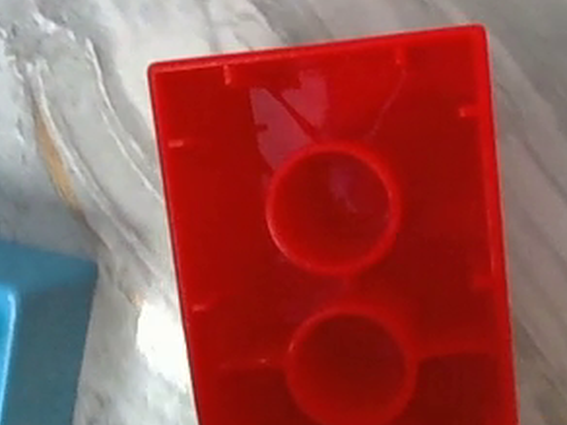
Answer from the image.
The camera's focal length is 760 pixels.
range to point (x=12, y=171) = 0.113m.
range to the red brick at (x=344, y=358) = 0.073m.
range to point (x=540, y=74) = 0.093m.
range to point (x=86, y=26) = 0.107m.
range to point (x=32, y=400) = 0.102m.
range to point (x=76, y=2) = 0.107m.
